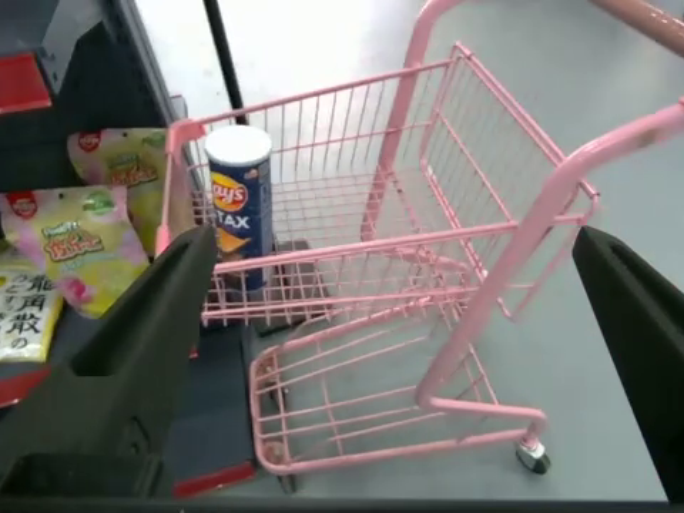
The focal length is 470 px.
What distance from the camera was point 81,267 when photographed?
2.136 ft

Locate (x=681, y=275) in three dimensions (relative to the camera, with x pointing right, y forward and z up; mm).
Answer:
(1053, 1414, -60)

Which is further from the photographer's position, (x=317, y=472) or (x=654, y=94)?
(x=654, y=94)

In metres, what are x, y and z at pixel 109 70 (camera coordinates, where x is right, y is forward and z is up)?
(-0.337, 0.682, 0.269)

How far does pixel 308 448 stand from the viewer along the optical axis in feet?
3.362

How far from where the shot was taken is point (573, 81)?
2.187 m

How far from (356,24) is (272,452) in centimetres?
230.0

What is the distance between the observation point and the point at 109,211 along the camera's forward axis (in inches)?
24.08

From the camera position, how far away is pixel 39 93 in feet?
1.299

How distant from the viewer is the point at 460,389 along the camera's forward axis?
1166 millimetres

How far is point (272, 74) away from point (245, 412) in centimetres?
173.4

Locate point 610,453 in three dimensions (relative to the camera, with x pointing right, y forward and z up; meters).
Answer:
(0.624, 1.065, -0.460)

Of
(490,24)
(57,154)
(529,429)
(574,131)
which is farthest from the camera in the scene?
(490,24)

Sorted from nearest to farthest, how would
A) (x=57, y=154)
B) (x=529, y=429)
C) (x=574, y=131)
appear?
(x=57, y=154) → (x=529, y=429) → (x=574, y=131)

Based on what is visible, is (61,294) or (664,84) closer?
(61,294)

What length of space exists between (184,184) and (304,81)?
1700 mm

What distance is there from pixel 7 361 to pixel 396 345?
822 millimetres

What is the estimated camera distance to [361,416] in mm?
1095

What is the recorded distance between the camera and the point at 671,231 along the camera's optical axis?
5.029 feet

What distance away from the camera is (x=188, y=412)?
39.21 inches

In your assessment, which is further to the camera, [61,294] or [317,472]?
[317,472]

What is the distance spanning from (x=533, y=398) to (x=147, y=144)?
1038 mm

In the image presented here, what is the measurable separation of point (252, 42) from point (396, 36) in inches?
29.71
